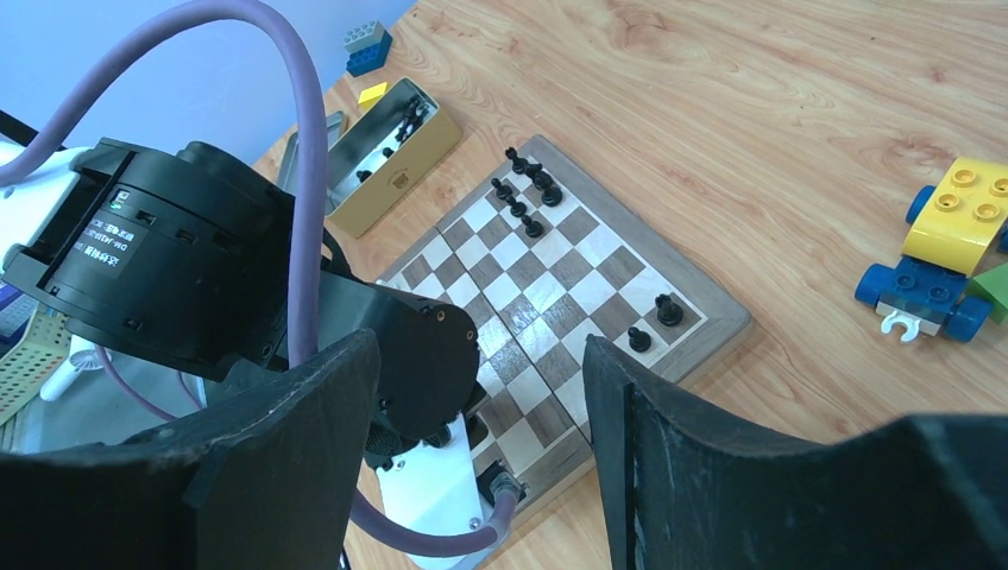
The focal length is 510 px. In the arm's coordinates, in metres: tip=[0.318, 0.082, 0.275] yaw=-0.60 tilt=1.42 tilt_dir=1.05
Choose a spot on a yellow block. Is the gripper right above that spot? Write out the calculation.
Yellow block: pixel (961, 220)
Going straight down, the gripper lands at: (657, 477)
Error right in the image ≈ 0.185 m
Error up in the image ≈ 0.099 m
Image right, in the arm's axes = (cos(yaw), sin(yaw)) = (cos(-0.60), sin(-0.60)) = (0.825, -0.565)
Image up, in the arm's axes = (-sin(yaw), cos(yaw)) = (0.565, 0.825)
Move = error right × image right + error up × image up = 0.185 × (0.825, -0.565) + 0.099 × (0.565, 0.825) = (0.209, -0.023) m
Target = tip + move = (0.318, 0.082) + (0.209, -0.023) = (0.527, 0.059) m
Length of the move = √(0.209² + (-0.023)²) = 0.210 m
Lined up (within 0.02 m)? 0.210 ≥ 0.02, so no
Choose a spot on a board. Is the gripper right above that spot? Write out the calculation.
Board: pixel (554, 287)
Going straight down, the gripper lands at: (657, 477)
Error right in the image ≈ -0.060 m
Error up in the image ≈ 0.153 m
Image right, in the arm's axes = (cos(yaw), sin(yaw)) = (cos(-0.60), sin(-0.60)) = (0.825, -0.565)
Image up, in the arm's axes = (-sin(yaw), cos(yaw)) = (0.565, 0.825)
Move = error right × image right + error up × image up = -0.060 × (0.825, -0.565) + 0.153 × (0.565, 0.825) = (0.037, 0.160) m
Target = tip + move = (0.318, 0.082) + (0.037, 0.160) = (0.355, 0.242) m
Length of the move = √(0.037² + 0.160²) = 0.164 m
Lined up (within 0.02 m)? 0.164 ≥ 0.02, so no
